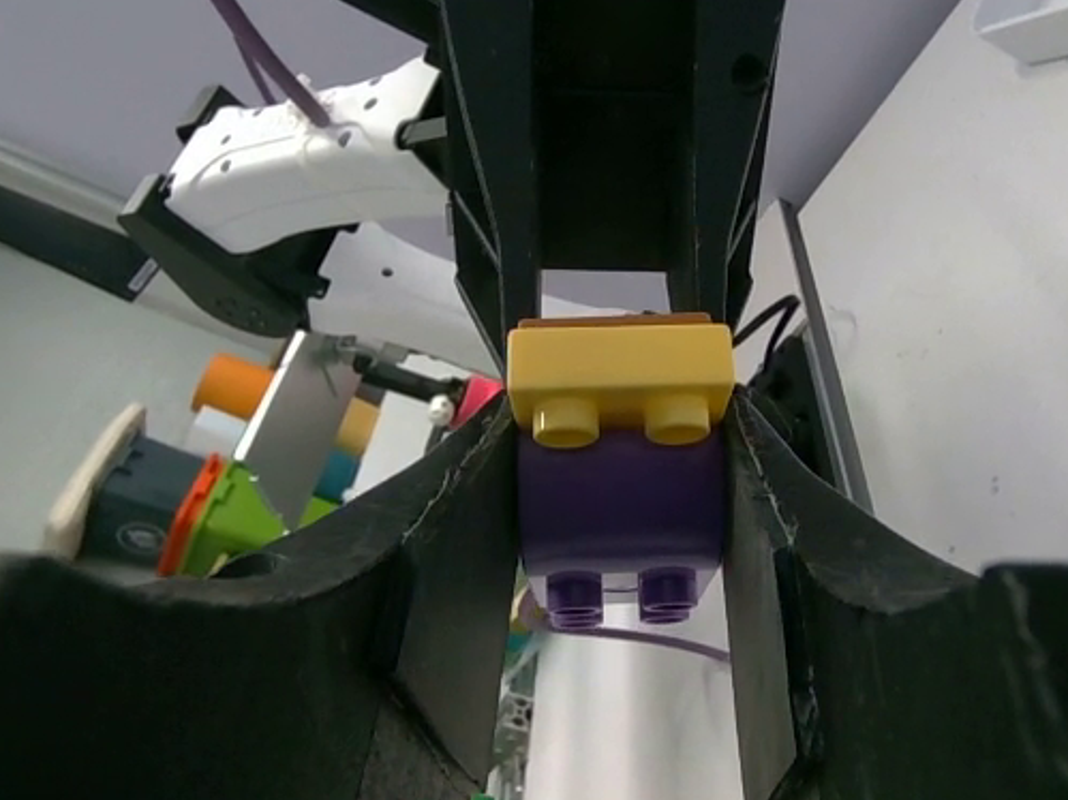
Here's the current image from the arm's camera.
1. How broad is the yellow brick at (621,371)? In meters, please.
0.016 m
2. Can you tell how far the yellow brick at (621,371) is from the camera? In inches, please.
4.6 in
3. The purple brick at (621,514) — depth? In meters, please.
0.122 m
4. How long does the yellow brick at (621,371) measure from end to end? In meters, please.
0.031 m
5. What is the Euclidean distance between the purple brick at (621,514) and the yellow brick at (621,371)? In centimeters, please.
2.2 cm
